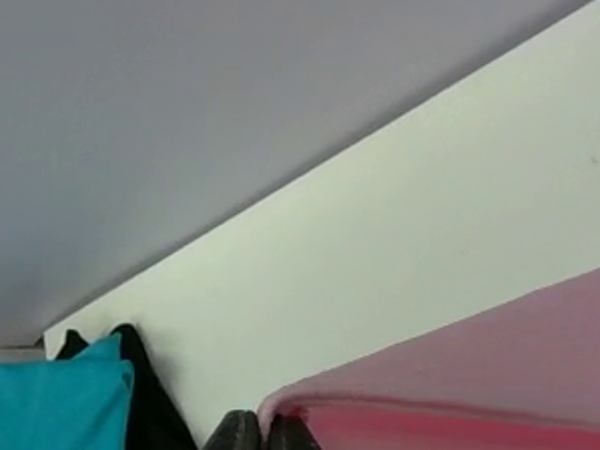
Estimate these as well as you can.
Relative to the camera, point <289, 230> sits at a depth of 0.637 m.
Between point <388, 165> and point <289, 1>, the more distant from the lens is point <388, 165>.
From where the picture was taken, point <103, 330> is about 0.810 m away.
